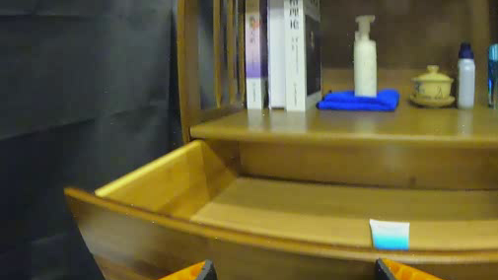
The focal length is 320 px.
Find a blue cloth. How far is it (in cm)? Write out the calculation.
Position in the image: (338, 101)
Endpoints: (321, 100), (398, 100)
Size in pixels = 398 - 321 = 77 px
Real size: about 13.9 cm
Depth = focal length * real size / size in pixels = 320 * 13.9 / 77 = 57.8 cm
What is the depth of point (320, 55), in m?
0.677
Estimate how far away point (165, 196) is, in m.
0.346
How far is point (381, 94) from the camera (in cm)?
62.0
